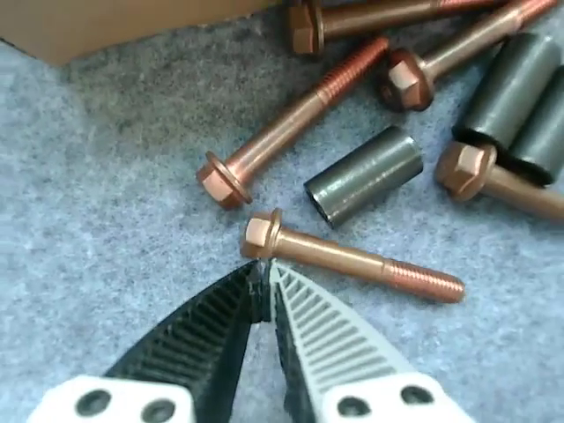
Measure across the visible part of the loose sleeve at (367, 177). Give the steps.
Physical size ≈ 1.5 cm
Opposite edges: (351, 152), (379, 195)
Apparent size = √((379 - 351)² + (195 - 152)²) = 51 px
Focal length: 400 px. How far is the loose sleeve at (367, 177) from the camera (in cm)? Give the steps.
Distance = focal length · physical size / apparent size = 400 · 1.5 / 51 = 11.8 cm
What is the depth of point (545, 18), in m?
0.13
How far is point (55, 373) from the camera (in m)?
0.13
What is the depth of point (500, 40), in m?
0.12
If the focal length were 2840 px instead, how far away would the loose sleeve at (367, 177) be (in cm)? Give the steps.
Distance = focal length · physical size / apparent size = 2840 · 1.5 / 51 = 83.5 cm
